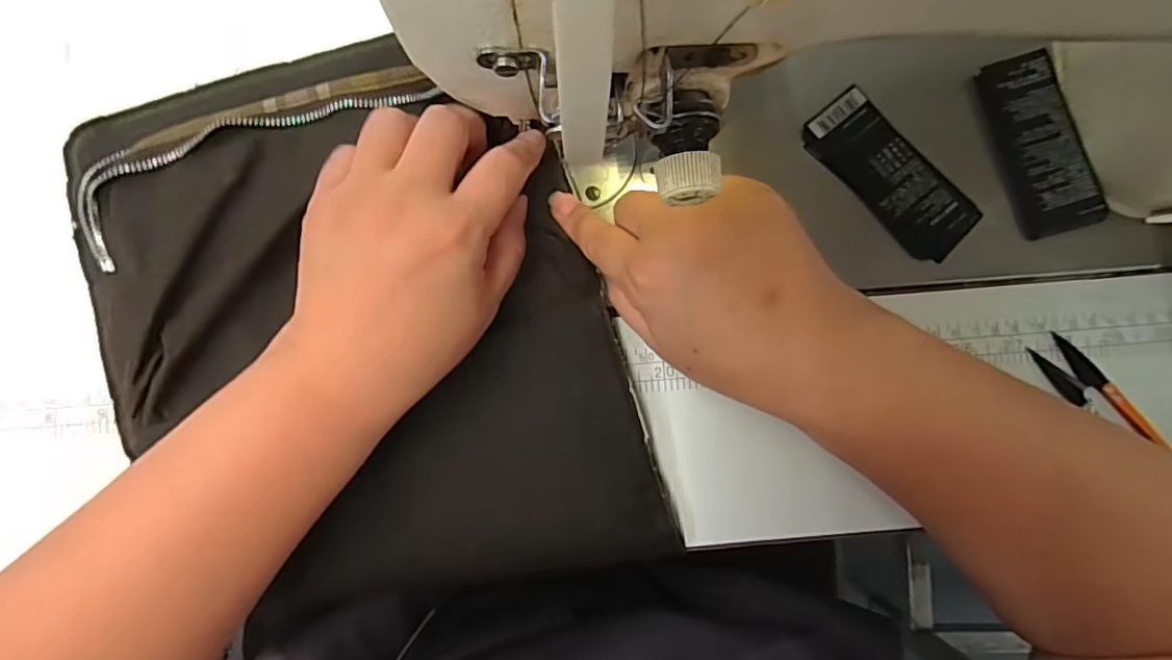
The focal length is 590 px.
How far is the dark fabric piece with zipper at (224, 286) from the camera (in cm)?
29.8
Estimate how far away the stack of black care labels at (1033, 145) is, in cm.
30.1
